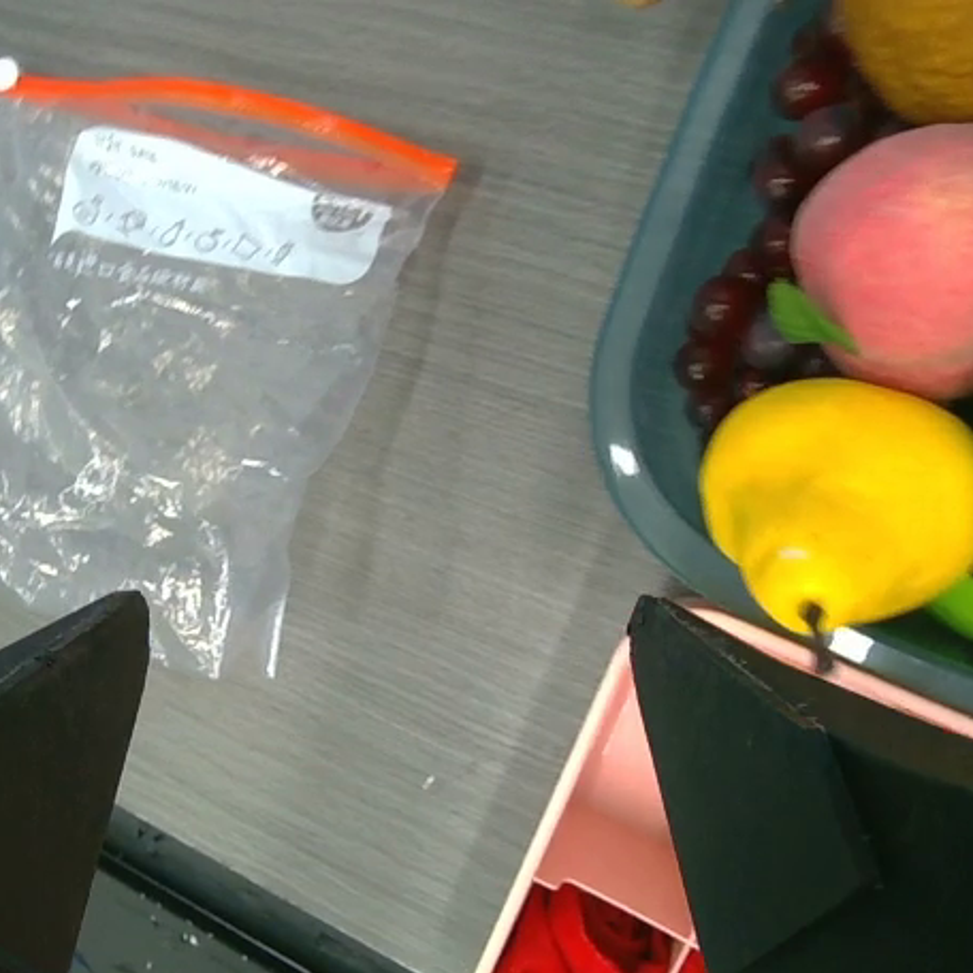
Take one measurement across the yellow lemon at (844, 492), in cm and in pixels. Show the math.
Real size ~ 7.0 cm
Endpoints: (811, 379), (883, 619)
Apparent size = sqrt((883 - 811)**2 + (619 - 379)**2) = 251 px
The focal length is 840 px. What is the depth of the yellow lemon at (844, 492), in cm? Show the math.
Distance = focal length * real size / apparent size = 840 * 7.0 / 251 = 23.4 cm
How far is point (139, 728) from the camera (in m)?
0.450
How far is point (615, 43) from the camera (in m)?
0.344
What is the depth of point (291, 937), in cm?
44.6
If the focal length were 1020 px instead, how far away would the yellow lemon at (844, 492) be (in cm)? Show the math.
Distance = focal length * real size / apparent size = 1020 * 7.0 / 251 = 28.4 cm
